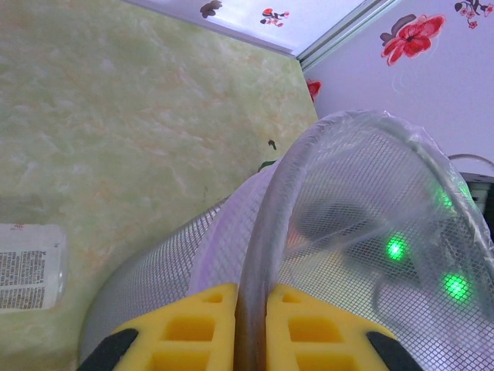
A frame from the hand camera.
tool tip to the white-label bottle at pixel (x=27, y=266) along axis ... 9.2 centimeters
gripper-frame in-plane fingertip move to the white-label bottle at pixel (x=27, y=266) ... 16.4 centimeters left, 8.7 centimeters down
